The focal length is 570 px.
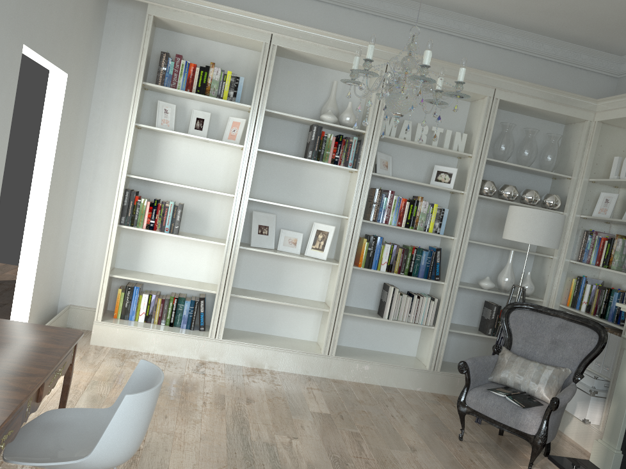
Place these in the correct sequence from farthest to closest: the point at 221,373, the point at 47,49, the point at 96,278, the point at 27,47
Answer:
the point at 96,278
the point at 221,373
the point at 47,49
the point at 27,47

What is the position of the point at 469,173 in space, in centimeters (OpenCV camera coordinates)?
(135, -53, 493)

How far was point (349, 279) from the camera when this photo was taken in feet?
15.8

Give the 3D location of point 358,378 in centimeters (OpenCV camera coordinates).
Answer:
(39, 125, 491)

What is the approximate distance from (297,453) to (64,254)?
266 centimetres

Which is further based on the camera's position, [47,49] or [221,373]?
[221,373]

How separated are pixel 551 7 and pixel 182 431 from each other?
4164mm

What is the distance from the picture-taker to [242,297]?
474cm

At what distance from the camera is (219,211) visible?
496cm

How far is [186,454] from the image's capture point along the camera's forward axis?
3071 mm

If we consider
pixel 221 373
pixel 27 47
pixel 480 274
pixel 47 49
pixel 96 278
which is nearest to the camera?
pixel 27 47

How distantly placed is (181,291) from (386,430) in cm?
213

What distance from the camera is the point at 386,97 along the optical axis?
9.02 ft

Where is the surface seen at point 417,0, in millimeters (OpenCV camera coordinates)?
(904, -2025, 4930)

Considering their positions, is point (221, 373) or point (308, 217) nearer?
point (221, 373)

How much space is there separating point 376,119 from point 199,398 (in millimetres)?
2610

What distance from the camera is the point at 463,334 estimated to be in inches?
215

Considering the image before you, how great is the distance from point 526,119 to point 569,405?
257 centimetres

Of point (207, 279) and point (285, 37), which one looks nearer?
point (285, 37)

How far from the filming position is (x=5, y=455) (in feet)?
6.48

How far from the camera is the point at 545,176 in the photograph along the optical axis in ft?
17.6

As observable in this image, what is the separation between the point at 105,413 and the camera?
2.36 meters

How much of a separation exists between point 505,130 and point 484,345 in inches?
80.6
